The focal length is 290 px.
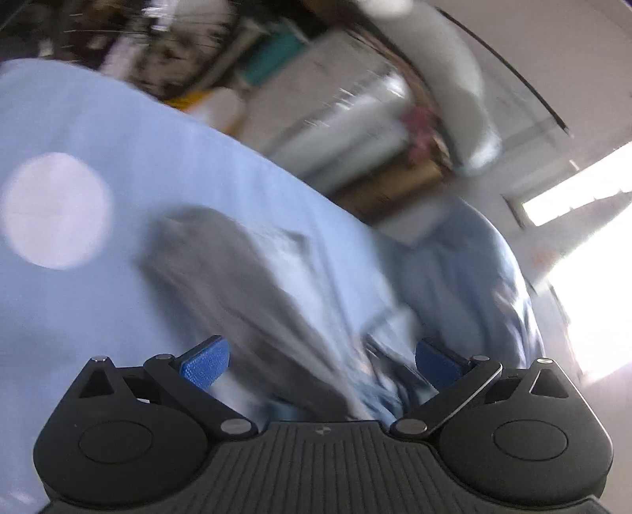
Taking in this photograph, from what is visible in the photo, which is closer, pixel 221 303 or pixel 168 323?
pixel 168 323

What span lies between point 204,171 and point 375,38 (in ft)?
2.25

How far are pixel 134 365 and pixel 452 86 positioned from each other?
0.96 m

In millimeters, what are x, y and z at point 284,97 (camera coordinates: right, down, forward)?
(-120, -505, 750)

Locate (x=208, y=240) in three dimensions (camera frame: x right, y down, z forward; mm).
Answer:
(-91, -24, 218)

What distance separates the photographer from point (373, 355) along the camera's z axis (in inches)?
16.20

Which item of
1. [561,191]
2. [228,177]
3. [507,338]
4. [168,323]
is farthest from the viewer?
[561,191]

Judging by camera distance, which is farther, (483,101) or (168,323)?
(483,101)

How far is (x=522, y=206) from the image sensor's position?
1.08 m

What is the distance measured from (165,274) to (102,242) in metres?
0.05

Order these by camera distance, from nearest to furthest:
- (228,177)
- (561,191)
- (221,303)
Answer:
(221,303) → (228,177) → (561,191)

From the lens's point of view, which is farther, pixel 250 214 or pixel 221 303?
pixel 250 214

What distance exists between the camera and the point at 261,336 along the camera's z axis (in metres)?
0.21

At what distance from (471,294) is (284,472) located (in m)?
0.70

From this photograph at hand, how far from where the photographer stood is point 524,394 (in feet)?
0.21

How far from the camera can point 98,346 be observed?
131 millimetres

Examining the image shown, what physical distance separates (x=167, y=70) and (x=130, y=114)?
855mm

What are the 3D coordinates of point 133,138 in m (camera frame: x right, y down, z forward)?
(-0.174, -0.120, 0.207)

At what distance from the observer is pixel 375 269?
579mm

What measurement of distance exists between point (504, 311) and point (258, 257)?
61.4cm

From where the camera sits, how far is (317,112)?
27.52 inches

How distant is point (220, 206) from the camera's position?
275 mm

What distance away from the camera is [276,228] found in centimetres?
33.9
